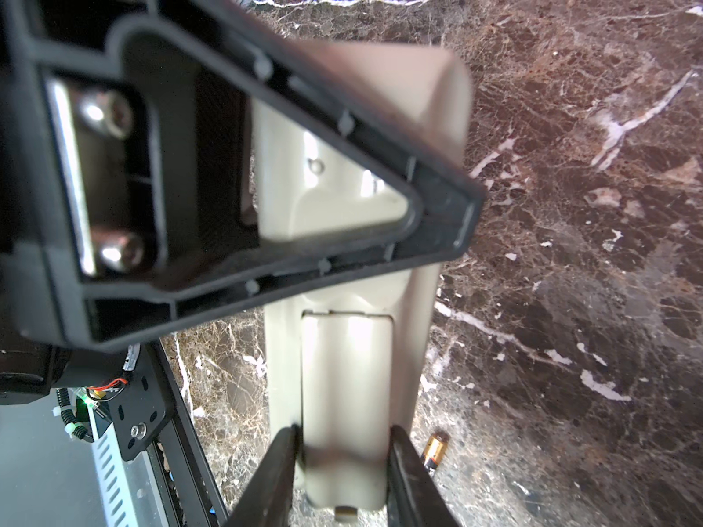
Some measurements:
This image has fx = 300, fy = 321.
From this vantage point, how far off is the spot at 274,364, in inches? 3.3
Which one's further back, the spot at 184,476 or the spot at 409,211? spot at 184,476
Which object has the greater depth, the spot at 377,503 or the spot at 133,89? spot at 377,503
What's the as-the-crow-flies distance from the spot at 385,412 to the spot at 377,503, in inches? 1.1
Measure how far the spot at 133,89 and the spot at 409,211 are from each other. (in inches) 2.0
